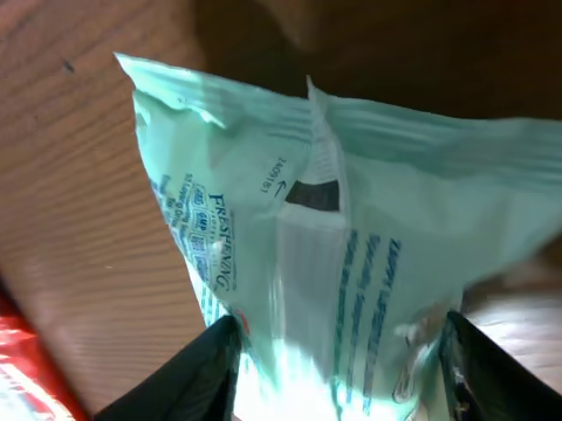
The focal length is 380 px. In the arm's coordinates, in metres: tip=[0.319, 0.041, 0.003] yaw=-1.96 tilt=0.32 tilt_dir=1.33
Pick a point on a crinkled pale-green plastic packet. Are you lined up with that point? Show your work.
Crinkled pale-green plastic packet: pixel (349, 205)
Going straight down, the gripper lands at: (332, 347)
Error right in the picture ~ 0.004 m
Error up in the picture ~ 0.043 m
Picture right, in the arm's axes = (cos(yaw), sin(yaw)) = (cos(-1.96), sin(-1.96)) = (-0.379, -0.925)
Picture up, in the arm's axes = (-sin(yaw), cos(yaw)) = (0.925, -0.379)
Move = error right * picture right + error up * picture up = 0.004 * (-0.379, -0.925) + 0.043 * (0.925, -0.379) = (0.038, -0.020) m
New position = tip + move = (0.319, 0.041) + (0.038, -0.020) = (0.357, 0.021) m
Length of the move = sqrt(0.038**2 + (-0.020)**2) = 0.043 m
Lined up (within 0.02 m)? 0.043 >= 0.02, so no
